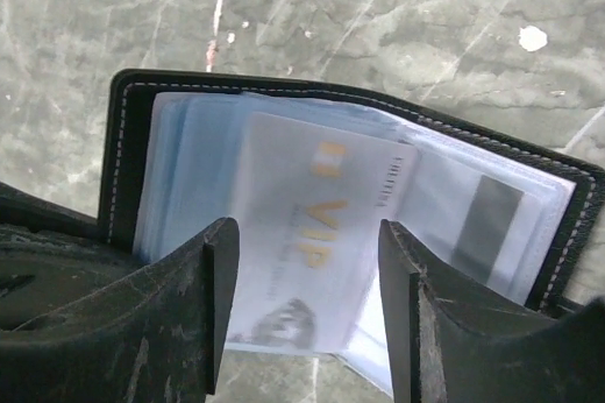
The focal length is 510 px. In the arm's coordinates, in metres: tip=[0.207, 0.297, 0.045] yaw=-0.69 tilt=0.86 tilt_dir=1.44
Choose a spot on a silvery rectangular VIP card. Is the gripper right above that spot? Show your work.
Silvery rectangular VIP card: at (322, 177)
Going straight down, the gripper lands at: (337, 220)
Error right in the image ≈ -0.001 m
Error up in the image ≈ 0.014 m
Image right, in the arm's axes = (cos(yaw), sin(yaw)) = (cos(-0.69), sin(-0.69)) = (0.771, -0.637)
Image up, in the arm's axes = (-sin(yaw), cos(yaw)) = (0.637, 0.771)
Move = error right · image right + error up · image up = -0.001 · (0.771, -0.637) + 0.014 · (0.637, 0.771) = (0.008, 0.011) m
New position = tip + move = (0.207, 0.297) + (0.008, 0.011) = (0.215, 0.308) m
Distance to move = √(0.008² + 0.011²) = 0.014 m
Lined up (within 0.02 m)? 0.014 < 0.02, so yes
